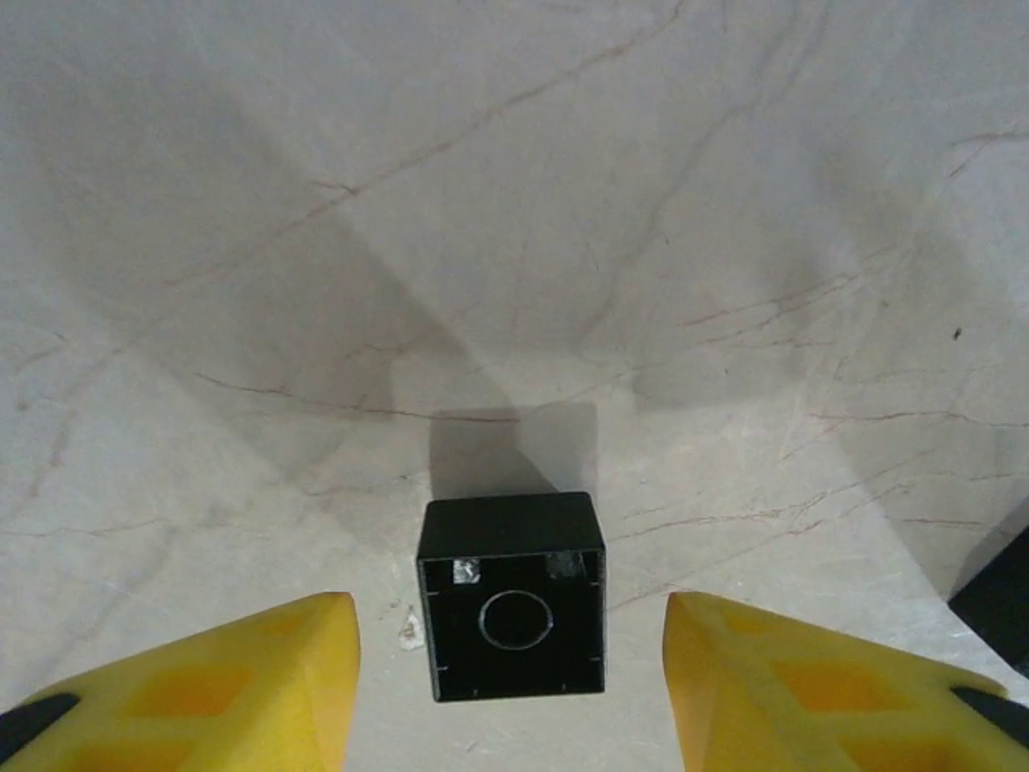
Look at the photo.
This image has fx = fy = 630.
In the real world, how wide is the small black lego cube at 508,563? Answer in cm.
3.1 centimeters.
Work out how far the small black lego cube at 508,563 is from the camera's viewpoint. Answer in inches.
4.1 inches.
